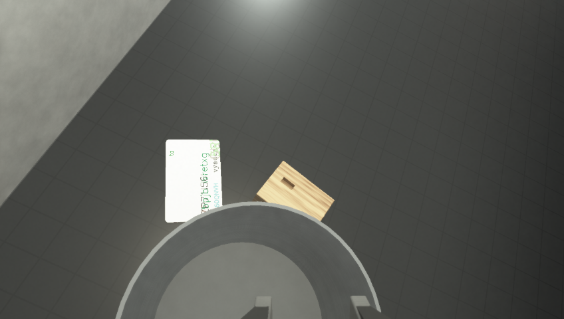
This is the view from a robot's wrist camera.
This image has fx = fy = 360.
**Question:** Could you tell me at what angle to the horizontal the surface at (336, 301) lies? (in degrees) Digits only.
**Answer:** 76

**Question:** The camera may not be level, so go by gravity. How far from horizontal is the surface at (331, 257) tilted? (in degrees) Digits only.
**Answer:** 83

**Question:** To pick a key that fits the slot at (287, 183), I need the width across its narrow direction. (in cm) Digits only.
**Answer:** 0.6

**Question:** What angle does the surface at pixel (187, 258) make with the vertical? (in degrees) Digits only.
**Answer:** 20

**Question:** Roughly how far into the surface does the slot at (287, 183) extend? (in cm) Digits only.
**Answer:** 0.7

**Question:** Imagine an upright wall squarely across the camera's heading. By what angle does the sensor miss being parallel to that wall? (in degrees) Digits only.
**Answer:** 64

